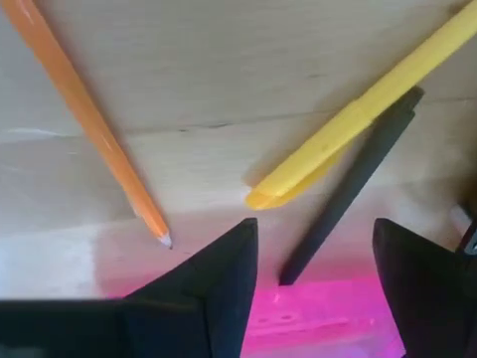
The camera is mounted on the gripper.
**From where the camera sits, is the yellow pen at (306, 165) closer or farther than the orange pencil at (26, 19)?
1: closer
2: farther**
2

**For the yellow pen at (306, 165) to end up at the orange pencil at (26, 19), does it shift right or left?
1: left
2: right**
1

**Which way in the image, up or down, should the robot move the yellow pen at (306, 165) to put it at the orange pencil at (26, 19)?
1: down
2: up**
2

